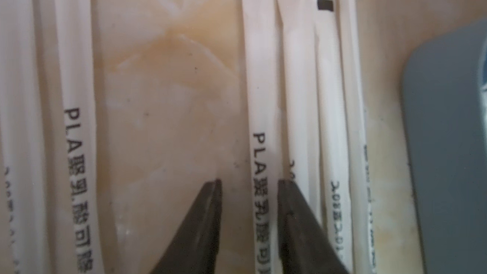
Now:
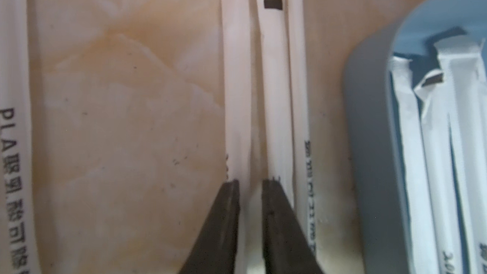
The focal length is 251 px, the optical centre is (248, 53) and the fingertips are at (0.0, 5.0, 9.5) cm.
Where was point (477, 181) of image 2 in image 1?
out of view
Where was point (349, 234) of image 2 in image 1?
[409, 242]
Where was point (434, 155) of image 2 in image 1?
out of view
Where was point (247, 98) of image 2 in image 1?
[307, 101]
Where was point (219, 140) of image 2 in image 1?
[280, 144]
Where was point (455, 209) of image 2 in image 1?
out of view
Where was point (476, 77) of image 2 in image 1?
out of view
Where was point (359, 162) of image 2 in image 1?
[417, 168]
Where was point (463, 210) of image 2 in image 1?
out of view
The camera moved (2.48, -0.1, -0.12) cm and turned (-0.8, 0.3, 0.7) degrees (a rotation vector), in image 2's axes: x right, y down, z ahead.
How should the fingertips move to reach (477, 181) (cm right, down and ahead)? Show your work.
Same point in image 1: out of view, so can't triangulate
Depth: about 10.8 cm
Right of the camera: about 9.9 cm
Down from the camera: about 5.2 cm
Offset = (right, down, depth) - fingertips = (9.9, 5.2, 10.8) - (0.0, 5.0, 9.5) = (9.9, 0.2, 1.3) cm
Is that point where the fingertips would close? no
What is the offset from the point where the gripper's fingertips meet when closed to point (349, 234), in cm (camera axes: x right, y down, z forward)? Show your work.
Same point in image 1: (409, 242)
Lens distortion: small
With the camera's turn undone = (409, 242) rotated by (0.8, -0.3, -0.7) degrees = (408, 234)
Parallax in x = 408 - 349 = 59 px
Pixels from centre = 408 - 248 = 160 px
Depth = (focal length * move right - pixels from centre * move ahead) / parallax = (251 * 2.48 - 160 * (-0.12)) / 59 = (622.48 - (-19.2)) / 59 = 641.68 / 59 = 10.9 cm
Right of the camera: about 4.4 cm
Down from the camera: about 7.4 cm
Offset = (right, down, depth) - fingertips = (4.4, 7.4, 10.9) - (0.0, 5.0, 9.5) = (4.4, 2.4, 1.4) cm
Is that point where the fingertips would close? no
